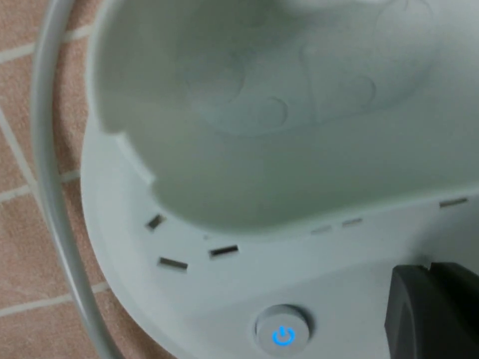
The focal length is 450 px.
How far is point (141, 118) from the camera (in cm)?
6.8
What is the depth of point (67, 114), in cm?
14.0
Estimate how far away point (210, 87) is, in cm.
11.2
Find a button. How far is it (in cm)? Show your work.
Position in the image: (283, 332)
Edges: (255, 331), (309, 331)
Size in the image = 309 - 255 = 54 px
Actual size ≈ 1.5 cm
Distance = focal length * actual size / size in the image = 450 * 1.5 / 54 = 12.5 cm
